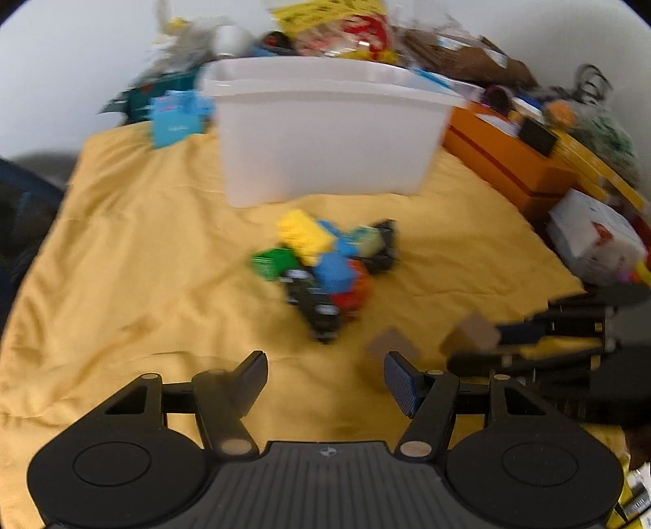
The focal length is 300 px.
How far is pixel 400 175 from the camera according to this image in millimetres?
329

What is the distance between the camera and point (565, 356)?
115mm

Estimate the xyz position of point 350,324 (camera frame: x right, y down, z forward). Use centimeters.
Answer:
(2.0, 2.7, 23.0)

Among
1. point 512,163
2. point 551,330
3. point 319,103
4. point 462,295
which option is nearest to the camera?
point 551,330

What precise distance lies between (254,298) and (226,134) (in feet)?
0.495

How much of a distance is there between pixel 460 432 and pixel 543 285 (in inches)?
8.38

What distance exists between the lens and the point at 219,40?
455 mm

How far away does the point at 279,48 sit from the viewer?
1.518ft

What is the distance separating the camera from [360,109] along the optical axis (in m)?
0.247

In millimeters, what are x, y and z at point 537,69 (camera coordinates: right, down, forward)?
(521, -537, 453)

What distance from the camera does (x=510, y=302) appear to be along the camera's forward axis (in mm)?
257

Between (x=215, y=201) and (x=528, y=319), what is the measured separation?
312 millimetres

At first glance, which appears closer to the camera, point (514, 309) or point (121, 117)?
point (514, 309)

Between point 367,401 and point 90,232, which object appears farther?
point 90,232

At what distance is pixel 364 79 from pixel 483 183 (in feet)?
0.774

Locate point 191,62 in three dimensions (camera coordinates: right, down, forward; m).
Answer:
(-0.293, -0.496, 0.476)

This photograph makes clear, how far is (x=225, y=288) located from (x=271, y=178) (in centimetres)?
12.6

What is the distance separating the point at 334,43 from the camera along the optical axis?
1.598 feet

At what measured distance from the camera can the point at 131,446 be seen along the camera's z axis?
0.053m

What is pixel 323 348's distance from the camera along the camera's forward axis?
21.4cm

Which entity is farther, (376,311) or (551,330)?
(376,311)

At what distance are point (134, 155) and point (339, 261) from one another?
1.188 ft

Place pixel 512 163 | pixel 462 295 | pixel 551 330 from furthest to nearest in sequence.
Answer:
pixel 512 163
pixel 462 295
pixel 551 330
